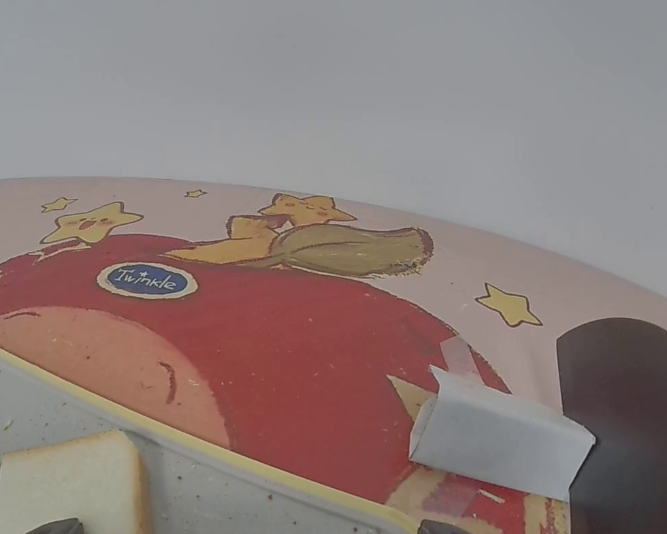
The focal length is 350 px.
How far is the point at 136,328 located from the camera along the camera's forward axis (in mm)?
149

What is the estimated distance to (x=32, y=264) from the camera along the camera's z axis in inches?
7.41

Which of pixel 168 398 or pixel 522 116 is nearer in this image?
pixel 168 398

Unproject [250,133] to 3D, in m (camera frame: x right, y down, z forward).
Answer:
(-0.068, -0.119, 0.309)

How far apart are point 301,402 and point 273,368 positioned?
0.82 inches

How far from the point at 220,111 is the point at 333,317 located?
229 mm

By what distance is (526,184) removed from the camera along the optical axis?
28.6cm

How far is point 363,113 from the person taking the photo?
0.944ft

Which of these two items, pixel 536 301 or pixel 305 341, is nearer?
pixel 305 341

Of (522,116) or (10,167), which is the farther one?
(10,167)

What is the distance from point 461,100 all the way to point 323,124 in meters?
0.108

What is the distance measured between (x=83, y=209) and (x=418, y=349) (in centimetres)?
29.2

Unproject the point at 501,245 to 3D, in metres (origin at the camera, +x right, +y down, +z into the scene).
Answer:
(0.137, -0.021, 0.291)

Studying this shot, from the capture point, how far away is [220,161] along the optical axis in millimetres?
324

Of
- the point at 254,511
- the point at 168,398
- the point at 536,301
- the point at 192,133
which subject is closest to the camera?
the point at 254,511

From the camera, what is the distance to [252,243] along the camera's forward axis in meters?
0.234

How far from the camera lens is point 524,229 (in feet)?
0.992

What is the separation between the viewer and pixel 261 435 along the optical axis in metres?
0.112

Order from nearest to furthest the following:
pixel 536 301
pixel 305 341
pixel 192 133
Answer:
pixel 305 341, pixel 536 301, pixel 192 133

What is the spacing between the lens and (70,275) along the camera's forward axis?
0.596ft

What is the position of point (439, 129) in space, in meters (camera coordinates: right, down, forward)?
(0.084, -0.109, 0.283)

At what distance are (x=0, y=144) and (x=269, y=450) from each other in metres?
0.530

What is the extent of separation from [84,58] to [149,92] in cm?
8.7
